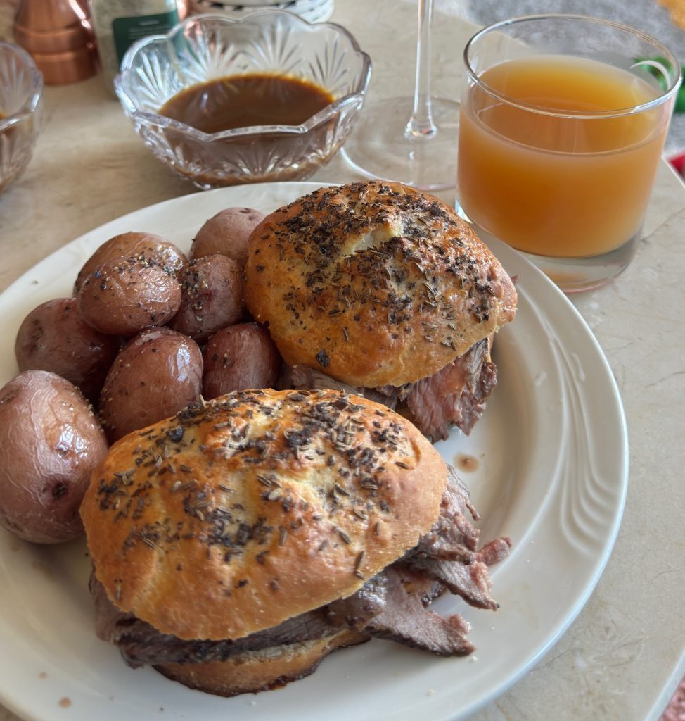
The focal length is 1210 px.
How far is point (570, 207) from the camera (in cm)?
46.9
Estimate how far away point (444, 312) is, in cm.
41.0
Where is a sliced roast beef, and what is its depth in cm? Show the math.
Position in the image: (357, 610)
Edges: (121, 651), (507, 553)
Size in pixels = √((507 - 121)² + (651 - 553)²) = 398 px
Physical size ≈ 11.8 cm
Depth = focal length × physical size / size in pixels = 1210 × 11.8 / 398 = 35.9 cm
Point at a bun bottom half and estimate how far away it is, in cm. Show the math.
Position in the image: (259, 666)
Edges: (167, 678), (367, 640)
Size in pixels = √((367 - 167)² + (678 - 640)²) = 204 px
Physical size ≈ 6.0 cm
Depth = focal length × physical size / size in pixels = 1210 × 6.0 / 204 = 35.6 cm
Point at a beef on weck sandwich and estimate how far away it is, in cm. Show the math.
Position in the image: (277, 540)
Edges: (90, 548), (508, 540)
Size in pixels = √((508 - 90)² + (548 - 540)²) = 418 px
Physical size ≈ 12.1 cm
Depth = focal length × physical size / size in pixels = 1210 × 12.1 / 418 = 35.0 cm
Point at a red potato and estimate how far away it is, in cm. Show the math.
Position in the image: (137, 251)
Edges: (85, 262), (178, 248)
Size in pixels = √((178 - 85)² + (262 - 248)²) = 94 px
Physical size ≈ 3.5 cm
Depth = focal length × physical size / size in pixels = 1210 × 3.5 / 94 = 45.1 cm
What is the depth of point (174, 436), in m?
0.363
